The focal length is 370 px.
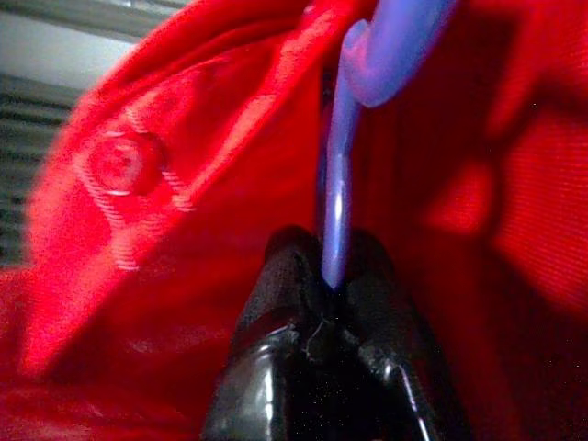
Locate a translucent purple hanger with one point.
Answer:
[343, 165]

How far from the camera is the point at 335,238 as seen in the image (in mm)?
67

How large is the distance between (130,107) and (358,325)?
68 millimetres

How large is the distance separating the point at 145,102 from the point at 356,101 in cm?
5.1

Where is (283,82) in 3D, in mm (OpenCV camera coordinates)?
(-2, -30, 83)

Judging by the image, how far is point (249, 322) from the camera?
0.198 ft

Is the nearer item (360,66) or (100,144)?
(360,66)

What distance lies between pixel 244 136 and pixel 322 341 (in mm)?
49

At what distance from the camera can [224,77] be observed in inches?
3.37

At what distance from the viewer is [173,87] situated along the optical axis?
0.09 metres

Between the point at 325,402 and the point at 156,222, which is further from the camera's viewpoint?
the point at 156,222

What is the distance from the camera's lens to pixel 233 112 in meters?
0.09

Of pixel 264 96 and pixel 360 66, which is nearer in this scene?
pixel 360 66

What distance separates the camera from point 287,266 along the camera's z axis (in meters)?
0.07

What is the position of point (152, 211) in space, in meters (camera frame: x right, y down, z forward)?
(-0.033, -0.002, 0.087)

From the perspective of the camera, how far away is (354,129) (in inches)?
2.53

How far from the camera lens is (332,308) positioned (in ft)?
0.23
